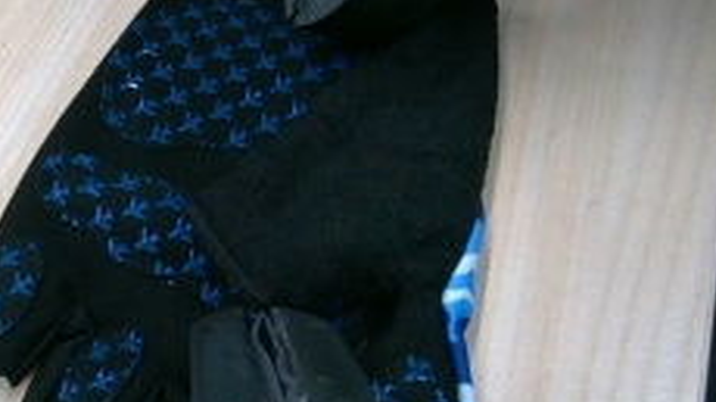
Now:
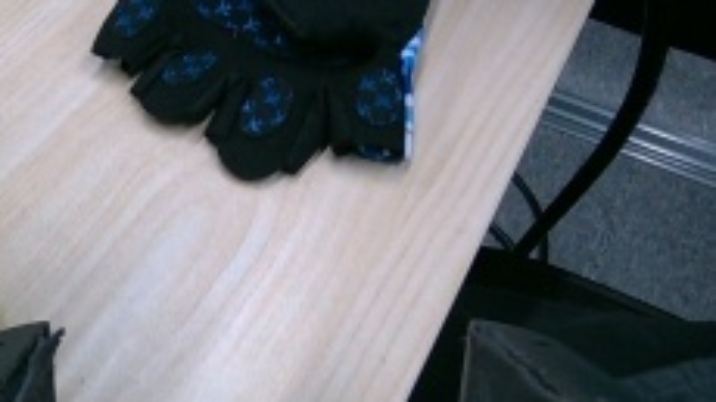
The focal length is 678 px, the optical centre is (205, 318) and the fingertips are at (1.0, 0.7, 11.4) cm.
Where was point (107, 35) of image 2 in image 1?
out of view
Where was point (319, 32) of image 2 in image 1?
[290, 292]
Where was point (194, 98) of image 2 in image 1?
out of view
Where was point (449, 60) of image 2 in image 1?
[524, 246]
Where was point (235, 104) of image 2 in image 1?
out of view
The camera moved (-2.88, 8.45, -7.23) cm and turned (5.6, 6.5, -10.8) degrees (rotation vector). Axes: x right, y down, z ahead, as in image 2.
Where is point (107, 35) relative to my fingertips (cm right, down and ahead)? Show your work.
Match in image 1: out of view, so can't triangulate
Depth by eye: about 18.9 cm
Right of the camera = (x - centre x) * depth / focal length = (107 - 205) * 18.9 / 678 = -2.7 cm
Down from the camera = (y - centre y) * depth / focal length = (35 - 318) * 18.9 / 678 = -7.9 cm
From the fingertips = (right, down, depth) - fingertips = (-2.7, -7.9, 18.9) - (1.0, 0.7, 11.4) = (-3.7, -8.6, 7.5) cm
Would the fingertips close on that exact spot? no
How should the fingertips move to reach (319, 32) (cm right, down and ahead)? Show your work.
Match in image 1: (290, 292)
Lens distortion: small
With the camera's turn undone = (290, 292) rotated by (-5.6, -6.5, 10.8) degrees = (210, 367)
Disparity in y = 367 - 32 = 335 px
Pixels from centre = 367 - 318 = 49 px
Depth = (focal length * move down - pixels from centre * move ahead) / disparity = (678 * 8.45 - 49 * (-7.23)) / 335 = (5729.1 - (-354.27)) / 335 = 6083.37 / 335 = 18.2 cm
Right of the camera = (x - centre x) * depth / focal length = (319 - 205) * 18.2 / 678 = 3.1 cm
Down from the camera = (y - centre y) * depth / focal length = (32 - 318) * 18.2 / 678 = -7.7 cm
From the fingertips = (right, down, depth) - fingertips = (3.1, -7.7, 18.2) - (1.0, 0.7, 11.4) = (2.1, -8.4, 6.8) cm
Would the fingertips close on that exact spot? no
